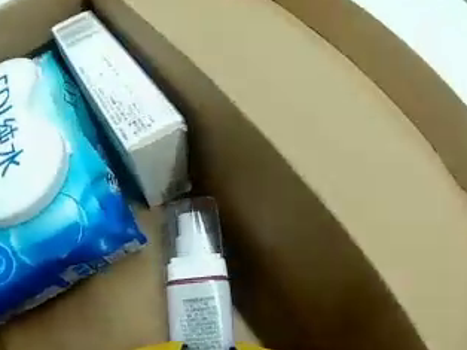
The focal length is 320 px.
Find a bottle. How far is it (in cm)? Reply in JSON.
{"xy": [197, 273], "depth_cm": 13.0}
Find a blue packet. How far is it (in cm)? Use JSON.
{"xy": [34, 212], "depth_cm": 11.3}
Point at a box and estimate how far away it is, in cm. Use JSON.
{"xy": [143, 124], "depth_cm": 12.1}
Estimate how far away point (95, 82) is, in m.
0.13
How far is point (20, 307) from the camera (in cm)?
12.9
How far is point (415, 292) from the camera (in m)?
0.08
